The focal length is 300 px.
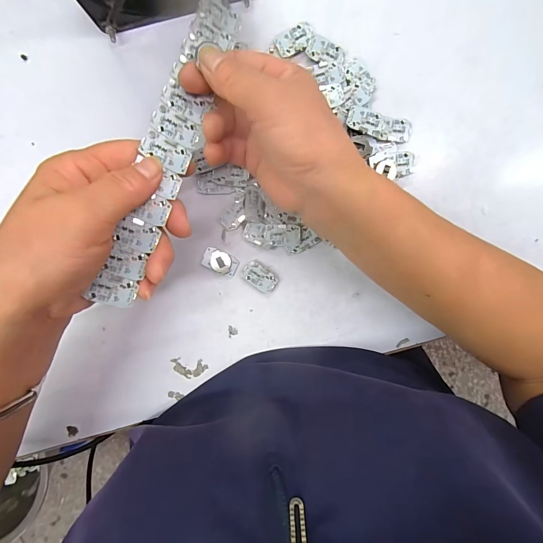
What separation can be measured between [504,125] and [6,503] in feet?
3.09

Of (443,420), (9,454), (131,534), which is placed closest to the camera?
(131,534)

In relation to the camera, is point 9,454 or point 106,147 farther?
point 9,454

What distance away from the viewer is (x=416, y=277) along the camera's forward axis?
0.658ft

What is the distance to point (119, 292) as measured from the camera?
0.18 meters

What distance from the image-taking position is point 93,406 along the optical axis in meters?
0.28

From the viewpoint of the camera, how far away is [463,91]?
250 mm

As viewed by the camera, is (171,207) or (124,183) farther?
(171,207)

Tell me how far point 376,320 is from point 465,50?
0.773ft

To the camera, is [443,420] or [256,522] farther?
[443,420]

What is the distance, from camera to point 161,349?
275mm

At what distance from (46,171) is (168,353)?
17.6 cm

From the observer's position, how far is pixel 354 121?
23.4cm

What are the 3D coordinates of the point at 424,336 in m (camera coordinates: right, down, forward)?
(0.140, 0.059, 0.279)

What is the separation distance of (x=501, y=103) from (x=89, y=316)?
0.39m

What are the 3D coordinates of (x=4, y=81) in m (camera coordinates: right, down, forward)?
(-0.210, -0.149, 0.239)

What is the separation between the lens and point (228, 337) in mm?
274

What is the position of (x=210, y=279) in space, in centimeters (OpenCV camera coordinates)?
(-5.3, 0.7, 26.6)

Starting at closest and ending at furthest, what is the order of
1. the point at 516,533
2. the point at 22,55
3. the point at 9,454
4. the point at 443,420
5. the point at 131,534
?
the point at 516,533 → the point at 131,534 → the point at 443,420 → the point at 9,454 → the point at 22,55

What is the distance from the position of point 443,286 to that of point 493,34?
0.22 m

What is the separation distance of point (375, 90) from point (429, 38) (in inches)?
2.32

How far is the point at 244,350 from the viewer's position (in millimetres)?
277

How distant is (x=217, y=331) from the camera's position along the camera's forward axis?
273 mm
